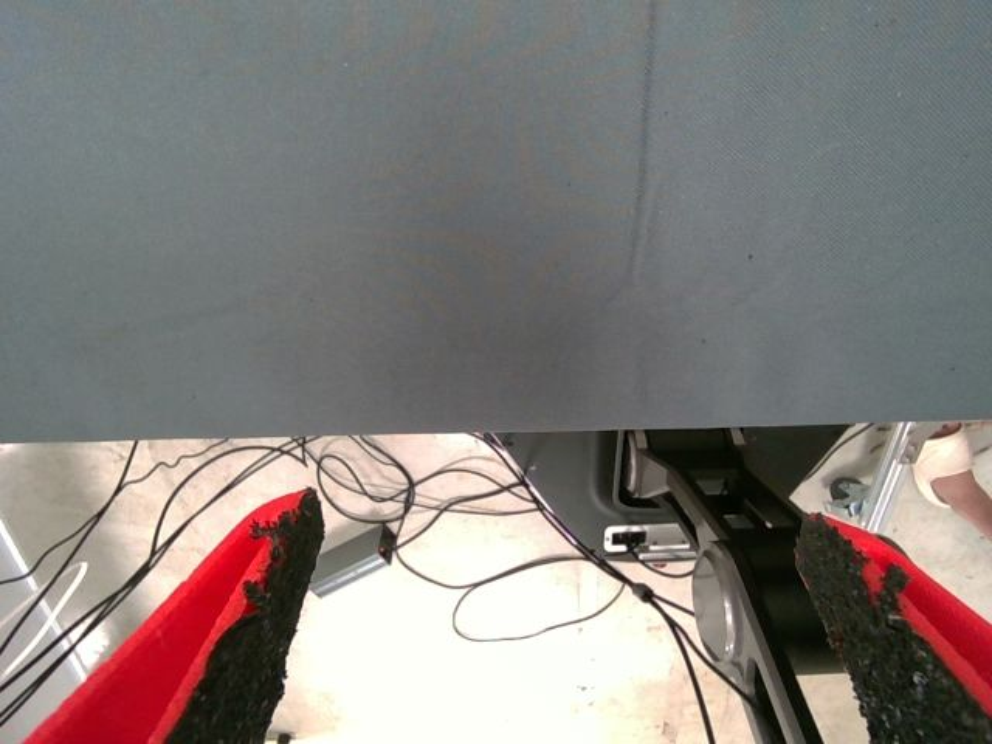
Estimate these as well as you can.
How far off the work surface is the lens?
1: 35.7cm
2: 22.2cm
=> 2
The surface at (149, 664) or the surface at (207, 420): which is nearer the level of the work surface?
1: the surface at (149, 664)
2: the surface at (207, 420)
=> 2
